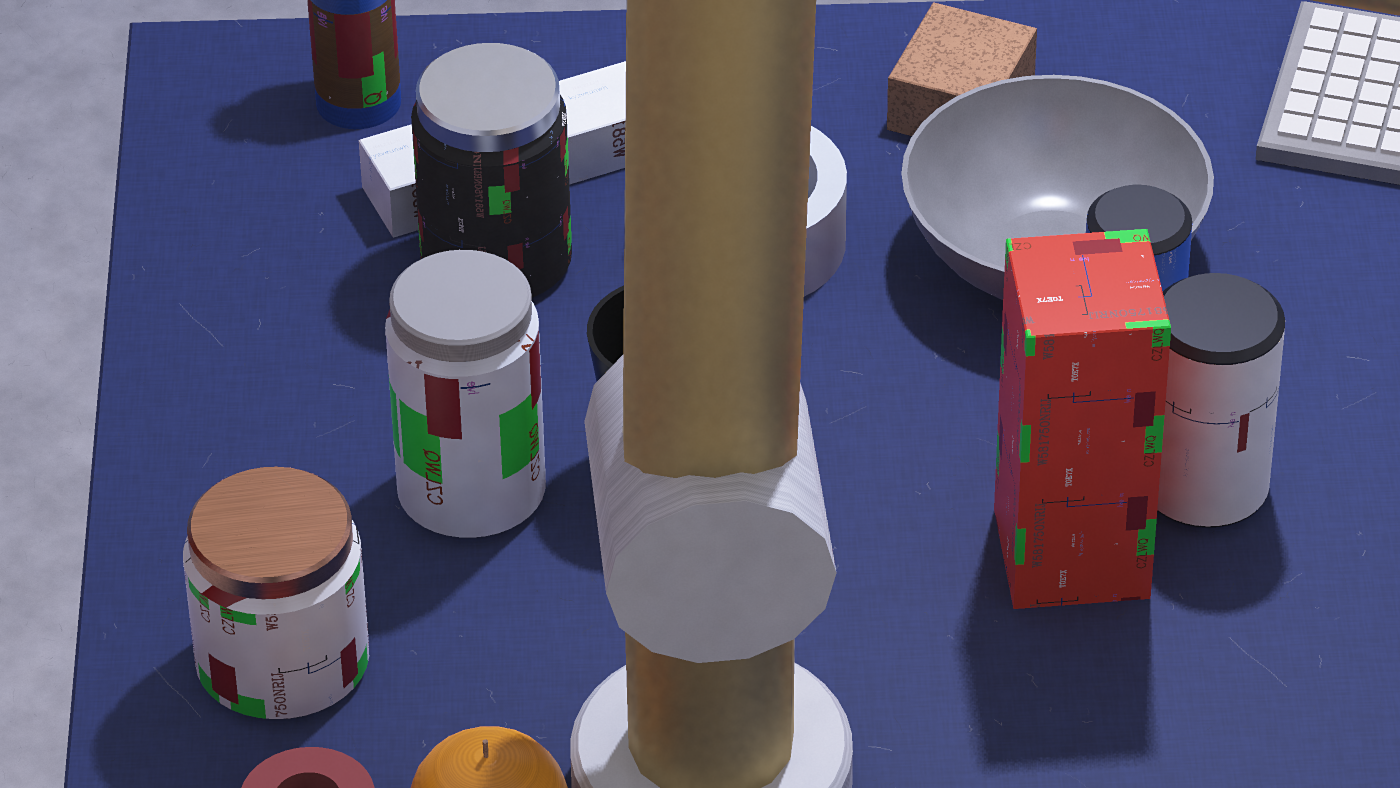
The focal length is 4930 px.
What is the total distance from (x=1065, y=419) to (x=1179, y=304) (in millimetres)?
110

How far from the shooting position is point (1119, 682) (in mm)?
2425

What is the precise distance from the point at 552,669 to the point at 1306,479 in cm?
40.6

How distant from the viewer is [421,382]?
2.43 metres

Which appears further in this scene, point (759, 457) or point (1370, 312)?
point (1370, 312)

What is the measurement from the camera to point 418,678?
2.43 metres

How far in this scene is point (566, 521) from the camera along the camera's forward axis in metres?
2.51

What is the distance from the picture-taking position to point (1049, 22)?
279.7cm

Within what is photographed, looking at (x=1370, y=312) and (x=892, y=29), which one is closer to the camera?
(x=1370, y=312)

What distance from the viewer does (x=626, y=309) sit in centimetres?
214.6

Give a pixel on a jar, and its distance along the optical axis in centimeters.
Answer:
(466,394), 242.6 centimeters

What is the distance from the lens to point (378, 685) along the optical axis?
242.9 cm

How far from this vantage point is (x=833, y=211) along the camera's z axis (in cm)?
261.2

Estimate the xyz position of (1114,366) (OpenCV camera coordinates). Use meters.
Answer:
(0.198, -0.013, 2.352)

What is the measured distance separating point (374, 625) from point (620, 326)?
7.87 inches

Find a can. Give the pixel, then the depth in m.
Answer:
[1219, 399], 2.435 m

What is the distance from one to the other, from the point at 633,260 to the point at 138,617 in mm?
460

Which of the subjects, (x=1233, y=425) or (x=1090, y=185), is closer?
(x=1233, y=425)

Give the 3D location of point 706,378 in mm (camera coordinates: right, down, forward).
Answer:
(3, -7, 2137)
